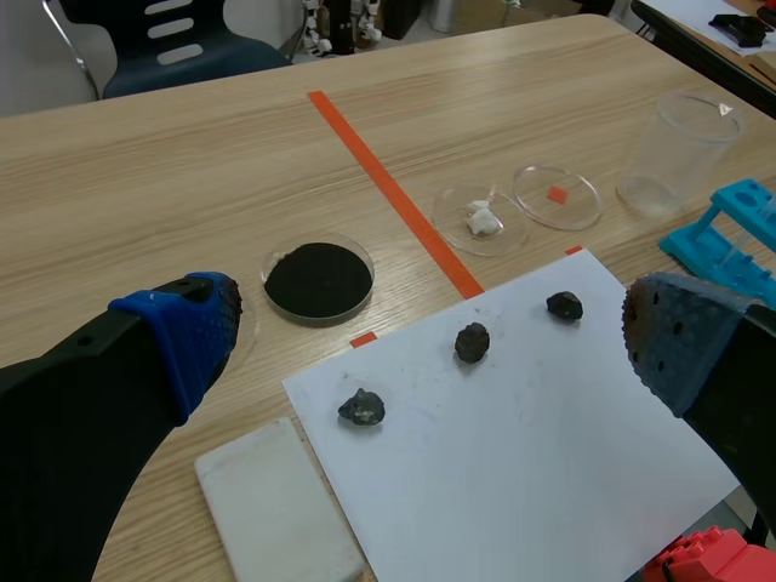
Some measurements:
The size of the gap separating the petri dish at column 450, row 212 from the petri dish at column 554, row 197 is 1.0 centimetres.
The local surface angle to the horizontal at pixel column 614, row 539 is 1 deg.
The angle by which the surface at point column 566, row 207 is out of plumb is 90 deg.
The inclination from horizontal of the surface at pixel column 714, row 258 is 5 deg.
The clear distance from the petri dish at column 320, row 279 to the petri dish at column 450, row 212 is 7.5 centimetres.
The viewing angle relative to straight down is 38 deg.
